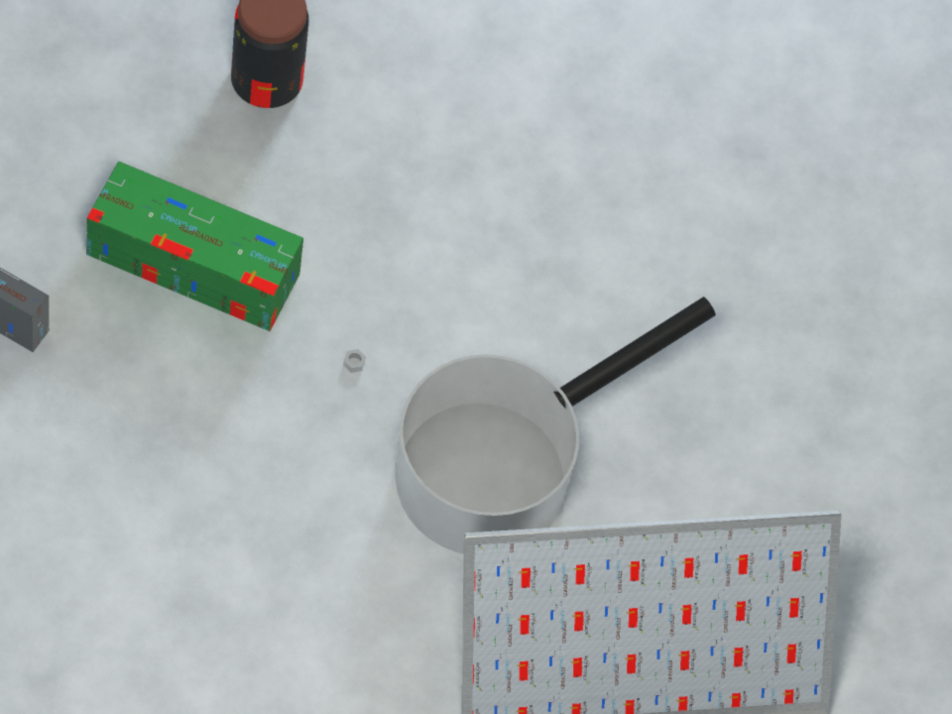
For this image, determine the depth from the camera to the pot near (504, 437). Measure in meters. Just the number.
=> 4.05
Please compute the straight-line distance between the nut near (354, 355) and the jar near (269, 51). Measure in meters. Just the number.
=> 0.31
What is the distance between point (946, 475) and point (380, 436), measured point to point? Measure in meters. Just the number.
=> 0.55
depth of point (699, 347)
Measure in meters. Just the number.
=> 4.12
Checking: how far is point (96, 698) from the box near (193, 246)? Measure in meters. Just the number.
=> 0.46
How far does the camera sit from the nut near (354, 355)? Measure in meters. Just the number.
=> 4.08
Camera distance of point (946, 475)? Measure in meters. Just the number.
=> 4.08
